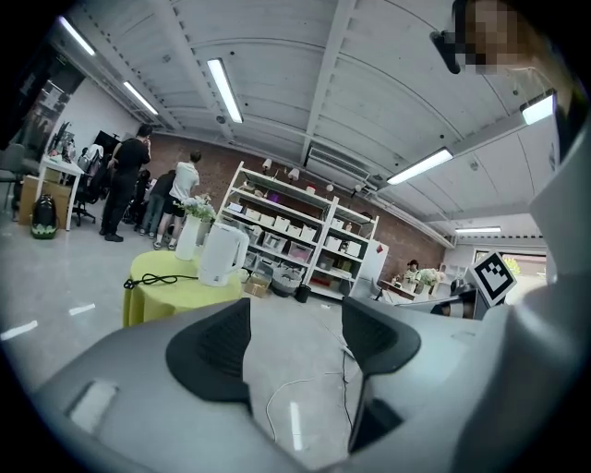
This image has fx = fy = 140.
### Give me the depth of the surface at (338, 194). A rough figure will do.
From the lens, the surface at (338, 194) is about 315 cm away.

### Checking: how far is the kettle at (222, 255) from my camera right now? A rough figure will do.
The depth of the kettle at (222, 255) is 51 cm.

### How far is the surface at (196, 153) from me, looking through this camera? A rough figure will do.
The surface at (196, 153) lies at roughly 174 cm from the camera.

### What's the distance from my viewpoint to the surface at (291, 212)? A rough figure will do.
Measured from the camera, the surface at (291, 212) is 249 cm away.

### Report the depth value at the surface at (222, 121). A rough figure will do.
Looking through the camera, the surface at (222, 121) is about 194 cm away.

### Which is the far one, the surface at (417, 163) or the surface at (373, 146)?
Depth comparison of the surface at (417, 163) and the surface at (373, 146): the farther is the surface at (373, 146).

